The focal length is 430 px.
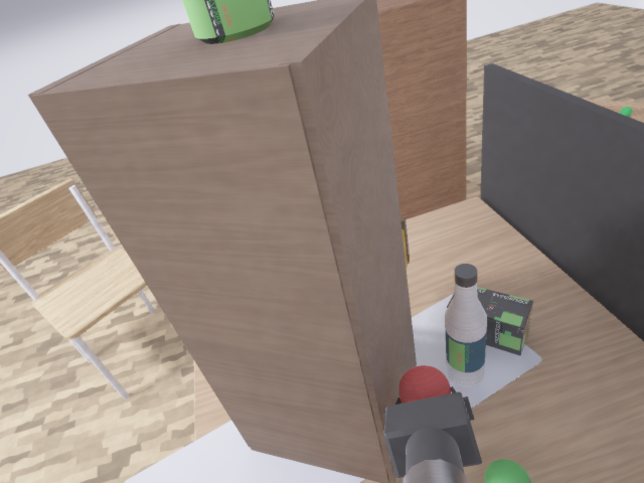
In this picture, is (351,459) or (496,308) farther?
(496,308)

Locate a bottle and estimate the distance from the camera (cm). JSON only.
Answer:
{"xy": [465, 330], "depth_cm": 61.2}

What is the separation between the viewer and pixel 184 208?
1.195ft

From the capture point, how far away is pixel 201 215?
363 millimetres

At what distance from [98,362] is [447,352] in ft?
5.325

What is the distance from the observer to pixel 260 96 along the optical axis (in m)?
0.273

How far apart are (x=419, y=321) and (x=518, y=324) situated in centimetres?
18.9

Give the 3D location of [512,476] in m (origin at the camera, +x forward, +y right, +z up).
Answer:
(0.532, 0.237, -0.293)

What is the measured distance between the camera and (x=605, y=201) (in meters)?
0.702

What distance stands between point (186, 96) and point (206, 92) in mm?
17

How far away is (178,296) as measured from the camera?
457 mm

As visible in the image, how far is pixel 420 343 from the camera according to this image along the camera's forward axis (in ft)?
2.558

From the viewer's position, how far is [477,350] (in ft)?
2.098

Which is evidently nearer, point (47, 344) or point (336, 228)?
point (336, 228)

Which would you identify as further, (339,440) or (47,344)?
(47,344)

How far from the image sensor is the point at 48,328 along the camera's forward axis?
2451 millimetres

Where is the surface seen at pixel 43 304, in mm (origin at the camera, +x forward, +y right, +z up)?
(1859, -1212, -274)

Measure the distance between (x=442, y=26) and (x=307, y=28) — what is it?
1.841m
